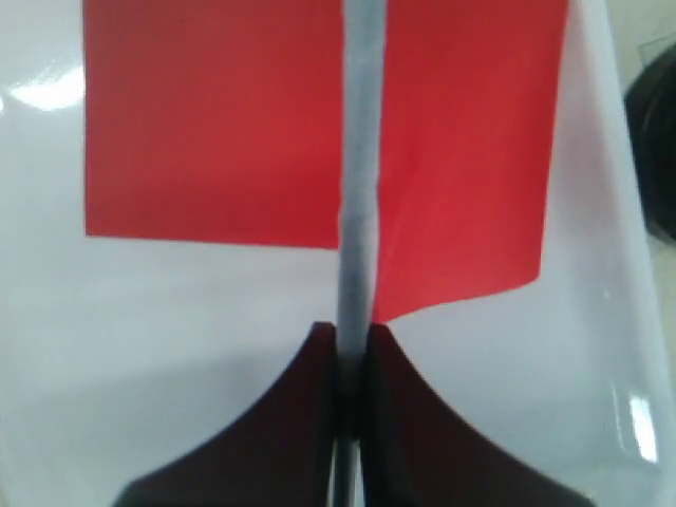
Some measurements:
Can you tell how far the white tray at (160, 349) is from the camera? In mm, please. 162
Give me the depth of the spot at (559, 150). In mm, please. 157
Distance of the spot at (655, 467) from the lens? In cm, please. 17.7
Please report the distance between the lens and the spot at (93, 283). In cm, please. 15.7
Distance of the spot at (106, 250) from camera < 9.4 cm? No.
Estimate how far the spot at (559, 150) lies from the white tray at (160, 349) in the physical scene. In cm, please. 13.6
